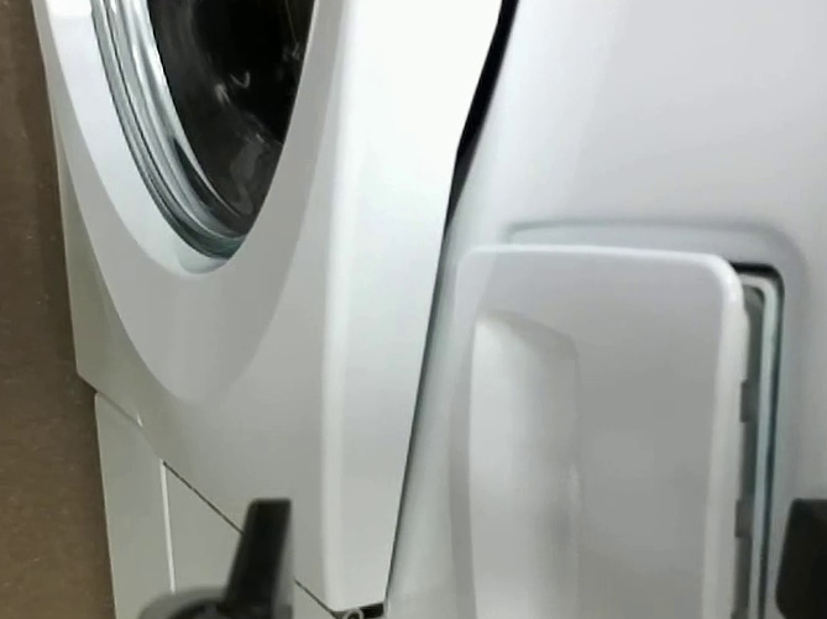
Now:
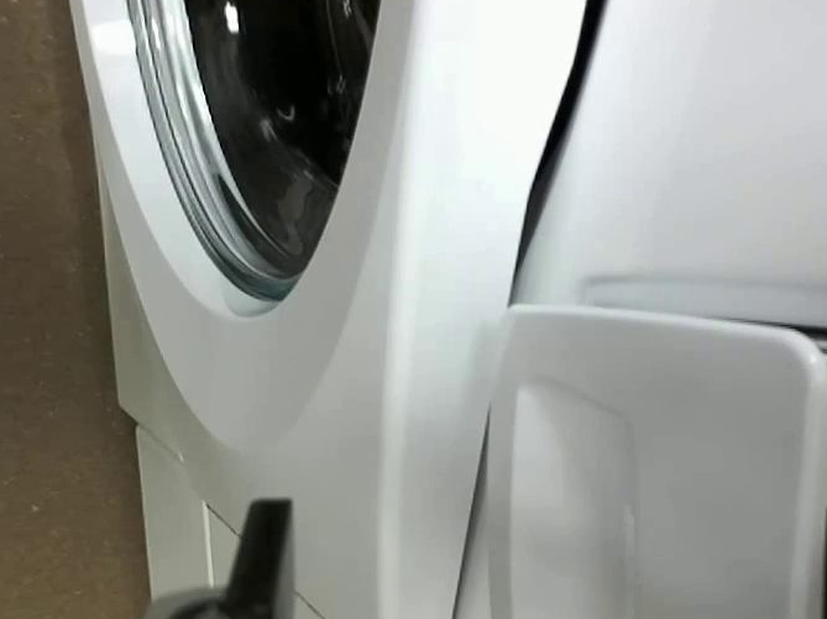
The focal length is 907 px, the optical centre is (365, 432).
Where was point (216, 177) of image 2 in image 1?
[171, 139]
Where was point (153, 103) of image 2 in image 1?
[109, 64]
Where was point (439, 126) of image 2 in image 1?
[372, 81]
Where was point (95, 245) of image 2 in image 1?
[52, 213]
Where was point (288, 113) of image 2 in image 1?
[243, 79]
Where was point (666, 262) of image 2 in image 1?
[577, 208]
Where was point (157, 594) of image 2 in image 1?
[116, 561]
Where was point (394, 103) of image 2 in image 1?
[331, 58]
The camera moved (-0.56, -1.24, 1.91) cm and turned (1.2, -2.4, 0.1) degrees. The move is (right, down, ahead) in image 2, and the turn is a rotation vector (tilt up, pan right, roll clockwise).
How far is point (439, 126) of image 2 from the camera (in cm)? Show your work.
Same point in image 1: (372, 81)
Lens distortion: small
With the camera's turn undone = (372, 81) rotated by (-1.2, 2.4, -0.1) degrees = (409, 102)
Shift in x = 409 - 439 = -30 px
Pixels from centre = 409 - 365 = 44 px
Depth = (focal length * move right - pixels from centre * move ahead) / shift = (907 * (-0.56) - 44 * 1.91) / (-30) = (-507.92 - 84.04) / (-30) = -591.96 / (-30) = 19.7 cm
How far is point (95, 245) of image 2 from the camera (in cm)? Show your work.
Same point in image 1: (52, 213)
Lens distortion: small
With the camera's turn undone = (52, 213) rotated by (-1.2, 2.4, -0.1) degrees = (95, 236)
Shift in y = 236 - 245 = -9 px, too small to triangulate
Depth by eye: about 84.9 cm
